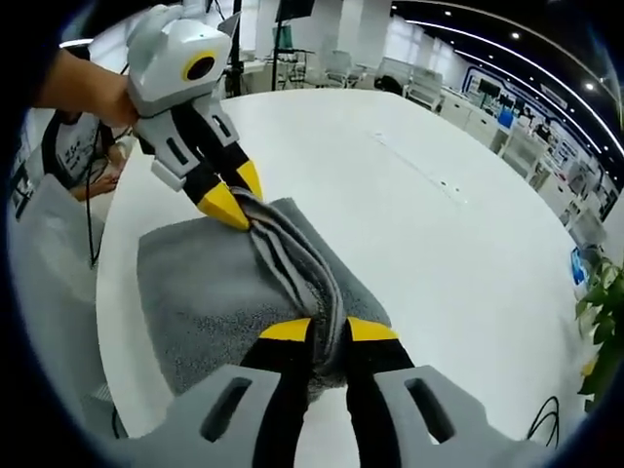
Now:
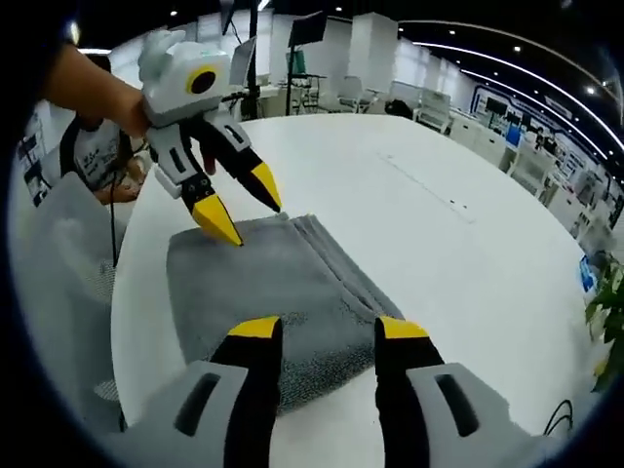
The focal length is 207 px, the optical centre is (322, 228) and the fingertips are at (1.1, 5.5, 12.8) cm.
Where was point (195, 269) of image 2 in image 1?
[168, 266]
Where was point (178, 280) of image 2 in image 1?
[150, 279]
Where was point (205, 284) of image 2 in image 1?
[178, 281]
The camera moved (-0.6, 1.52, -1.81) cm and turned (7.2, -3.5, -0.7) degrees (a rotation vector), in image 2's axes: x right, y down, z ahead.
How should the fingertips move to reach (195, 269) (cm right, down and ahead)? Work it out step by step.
Match in image 1: (168, 266)
Lens distortion: large, but it mostly cancels out here
With the camera's turn undone = (168, 266) rotated by (-7.2, 3.5, 0.7) degrees = (182, 290)
Shift in y = 290 - 269 = 21 px
Pixels from centre = 290 - 228 = 62 px
Depth = (focal length · move down - pixels from centre · move ahead) / shift = (207 · 1.52 - 62 · (-1.81)) / 21 = (314.64 - (-112.22)) / 21 = 426.86 / 21 = 20.3 cm
Right of the camera ≈ -14.7 cm
Down from the camera ≈ 4.8 cm
Offset = (right, down, depth) - fingertips = (-14.7, 4.8, 20.3) - (1.1, 5.5, 12.8) = (-15.8, -0.7, 7.5) cm
Between the fingers? no
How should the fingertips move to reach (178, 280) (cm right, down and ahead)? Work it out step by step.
Match in image 1: (150, 279)
Lens distortion: too large to triangulate
Depth by eye ≈ 18.7 cm
Right of the camera ≈ -16.2 cm
Down from the camera ≈ 5.9 cm
Offset = (right, down, depth) - fingertips = (-16.2, 5.9, 18.7) - (1.1, 5.5, 12.8) = (-17.3, 0.4, 5.9) cm
Between the fingers? no
